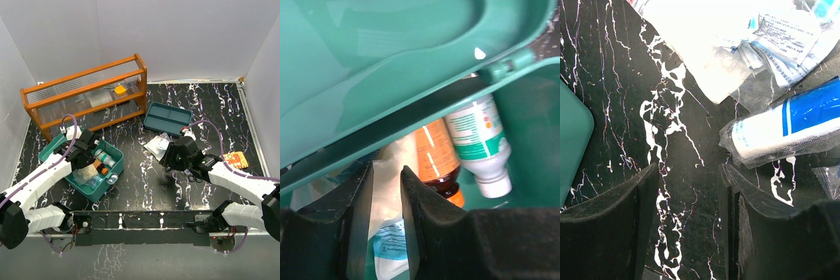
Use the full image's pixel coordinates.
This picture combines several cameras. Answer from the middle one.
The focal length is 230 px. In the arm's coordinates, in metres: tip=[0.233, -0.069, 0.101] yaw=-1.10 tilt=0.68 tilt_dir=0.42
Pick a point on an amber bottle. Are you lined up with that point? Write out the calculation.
Amber bottle: at (435, 155)
Where the gripper would land if lowered straight down: (385, 166)
Offset right in the picture ≈ 0.043 m
Offset up in the picture ≈ 0.001 m
Picture right, in the arm's axes = (cos(yaw), sin(yaw)) = (cos(-1.10), sin(-1.10)) = (0.454, -0.891)
Picture up, in the arm's axes = (-sin(yaw), cos(yaw)) = (0.891, 0.454)
Move = offset right × picture right + offset up × picture up = 0.043 × (0.454, -0.891) + 0.001 × (0.891, 0.454) = (0.020, -0.038) m
Target = tip + move = (0.233, -0.069) + (0.020, -0.038) = (0.253, -0.107) m
Distance to move = √(0.020² + (-0.038)²) = 0.043 m
Lined up (within 0.02 m)? 0.043 ≥ 0.02, so no
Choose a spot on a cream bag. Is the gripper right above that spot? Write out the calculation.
Cream bag: at (388, 158)
Where the gripper would land if lowered straight down: (385, 166)
Offset right in the picture ≈ 0.003 m
Offset up in the picture ≈ 0.005 m
Picture right, in the arm's axes = (cos(yaw), sin(yaw)) = (cos(-1.10), sin(-1.10)) = (0.454, -0.891)
Picture up, in the arm's axes = (-sin(yaw), cos(yaw)) = (0.891, 0.454)
Move = offset right × picture right + offset up × picture up = 0.003 × (0.454, -0.891) + 0.005 × (0.891, 0.454) = (0.006, 0.000) m
Target = tip + move = (0.233, -0.069) + (0.006, 0.000) = (0.239, -0.069) m
Distance to move = √(0.006² + 0.000²) = 0.006 m
Lined up (within 0.02 m)? 0.006 < 0.02, so yes
